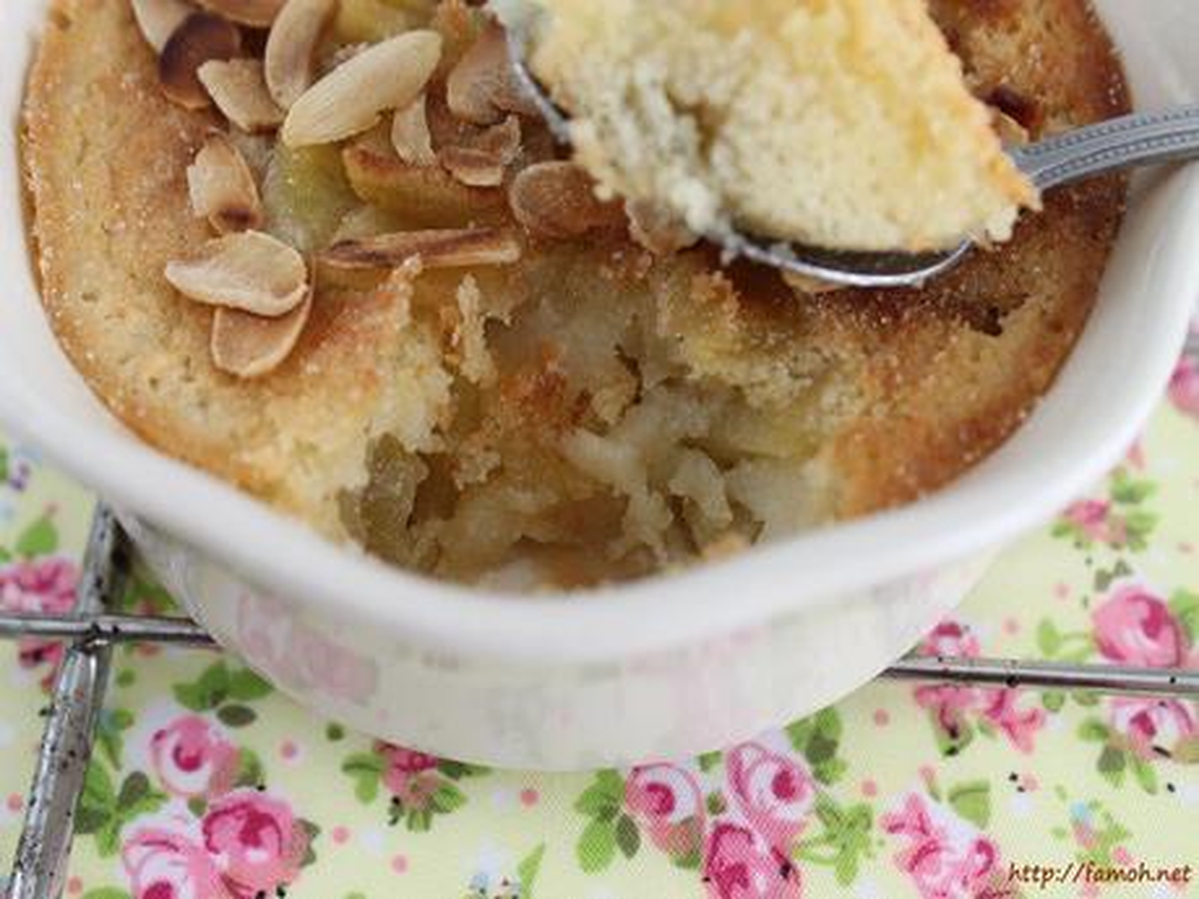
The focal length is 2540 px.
Kindly provide the distance between the surface at (493, 697) and the sliced almond at (428, 248). Answer in a sentence.

Measured in 3D, the distance from the surface at (493, 697) to the sliced almond at (428, 248) is 4.6 cm.

What's the camera depth reading for the sliced almond at (428, 248)? Answer in a sentence.

The distance between the lens and the sliced almond at (428, 248) is 24.2 cm.

How much distance separates the camera from the surface at (947, 152)? Answer in a sentence.

Along the camera's viewing axis, the surface at (947, 152) is 22.4 cm out.

The surface at (509, 243) and the surface at (947, 152): distance? Answer in a sentence.

The distance of the surface at (509, 243) from the surface at (947, 152) is about 4.5 cm.

The surface at (303, 220) is how far from the camera? Answer in a sentence.

As far as I can tell, the surface at (303, 220) is 25.0 cm from the camera.

From the camera's point of view, is the surface at (509, 243) more than 40 cm away? True or false?

False

Please report the distance between the lens and the surface at (493, 697). Answer in a sentence.

As far as I can tell, the surface at (493, 697) is 22.3 cm from the camera.

